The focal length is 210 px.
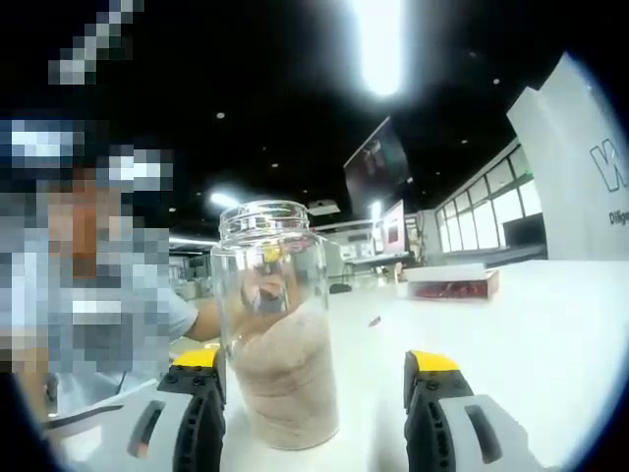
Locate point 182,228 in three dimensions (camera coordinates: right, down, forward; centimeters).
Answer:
(-334.0, -69.2, 446.2)

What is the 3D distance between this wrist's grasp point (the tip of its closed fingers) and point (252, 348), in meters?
0.052

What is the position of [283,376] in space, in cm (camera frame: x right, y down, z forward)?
(-1.7, 6.7, 10.1)

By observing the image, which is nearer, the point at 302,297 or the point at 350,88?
the point at 302,297

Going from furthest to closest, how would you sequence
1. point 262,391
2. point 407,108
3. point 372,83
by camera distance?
1. point 407,108
2. point 372,83
3. point 262,391

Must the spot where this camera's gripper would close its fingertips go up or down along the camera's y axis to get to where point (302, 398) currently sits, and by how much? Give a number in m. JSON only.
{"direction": "down", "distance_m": 0.030}

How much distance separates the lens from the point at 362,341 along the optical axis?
30.1 cm

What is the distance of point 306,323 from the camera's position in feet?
0.358

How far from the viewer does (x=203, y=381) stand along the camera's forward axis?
0.069 metres

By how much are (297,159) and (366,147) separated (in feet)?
7.422

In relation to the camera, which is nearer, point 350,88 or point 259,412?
point 259,412

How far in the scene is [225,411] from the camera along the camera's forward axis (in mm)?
141

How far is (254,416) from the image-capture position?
10.8 cm

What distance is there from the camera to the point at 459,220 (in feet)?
14.764

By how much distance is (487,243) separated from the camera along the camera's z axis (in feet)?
11.346

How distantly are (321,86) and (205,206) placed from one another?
10.752ft

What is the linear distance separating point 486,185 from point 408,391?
16.504 feet

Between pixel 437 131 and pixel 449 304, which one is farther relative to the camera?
pixel 437 131

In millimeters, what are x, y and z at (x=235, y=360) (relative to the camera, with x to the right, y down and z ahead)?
(-48, 63, 107)

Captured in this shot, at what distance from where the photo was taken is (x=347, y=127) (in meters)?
2.333

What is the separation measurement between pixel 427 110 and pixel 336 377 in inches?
118.27

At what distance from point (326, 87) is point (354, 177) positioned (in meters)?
1.352

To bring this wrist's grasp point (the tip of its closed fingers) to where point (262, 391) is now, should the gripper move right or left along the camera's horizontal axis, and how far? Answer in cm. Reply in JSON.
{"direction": "left", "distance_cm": 4.2}

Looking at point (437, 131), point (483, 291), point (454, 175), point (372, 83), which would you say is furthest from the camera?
point (454, 175)

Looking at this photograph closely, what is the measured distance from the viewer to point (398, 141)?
756 mm

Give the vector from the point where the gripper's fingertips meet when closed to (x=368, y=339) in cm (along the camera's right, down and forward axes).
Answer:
(7.4, 7.8, 17.7)

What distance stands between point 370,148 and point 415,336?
3.279 ft
